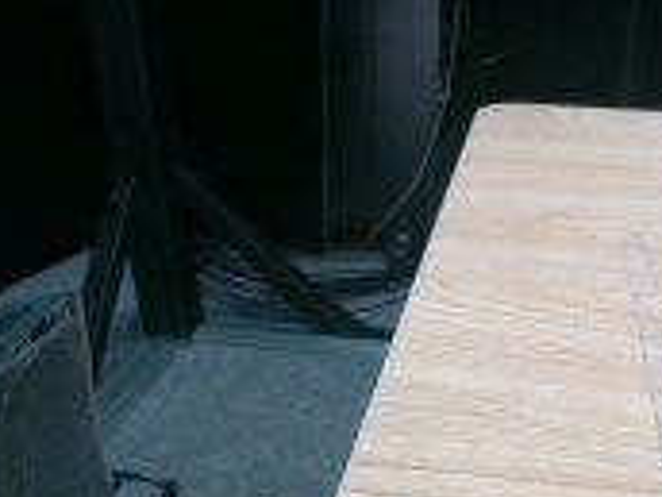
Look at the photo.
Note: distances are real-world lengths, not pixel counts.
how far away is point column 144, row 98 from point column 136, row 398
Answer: 44.9 centimeters
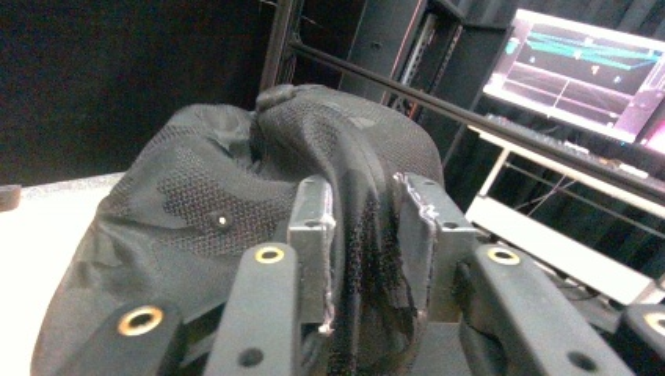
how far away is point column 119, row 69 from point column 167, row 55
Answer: 17.1 centimeters
